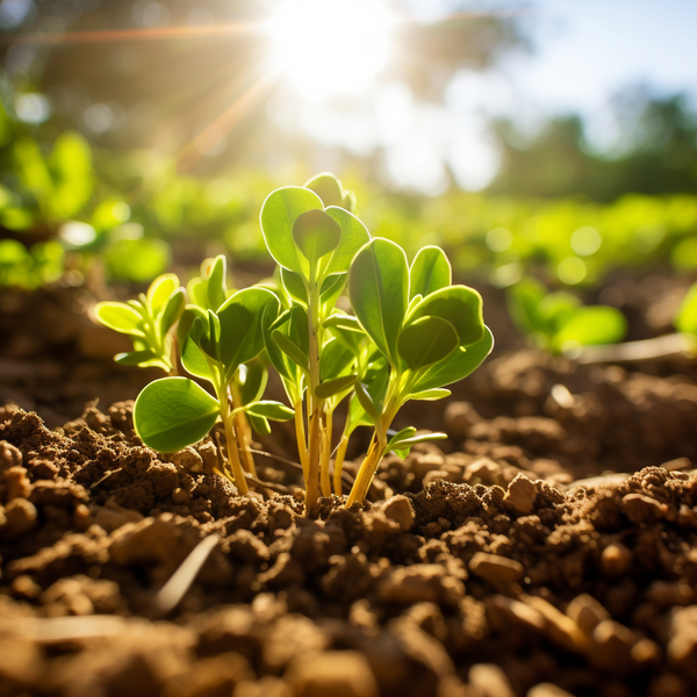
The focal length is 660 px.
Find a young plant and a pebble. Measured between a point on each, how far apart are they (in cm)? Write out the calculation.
Young plant: pixel (309, 304), depth ≈ 15.9 cm
Pebble: pixel (496, 567), depth ≈ 14.2 cm
Difference across the image ≈ 7.1 cm
Depth difference = 15.9 - 14.2 = 1.7 cm
Straight-line distance = sqrt(difference across the image^2 + depth difference^2) = sqrt(7.1^2 + 1.7^2) = 7.3 cm
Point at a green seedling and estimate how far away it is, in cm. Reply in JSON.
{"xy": [227, 375], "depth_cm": 16.7}
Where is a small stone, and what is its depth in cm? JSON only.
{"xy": [559, 625], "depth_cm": 12.8}
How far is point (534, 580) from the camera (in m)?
0.144
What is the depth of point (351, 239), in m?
0.159
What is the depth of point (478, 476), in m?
0.197
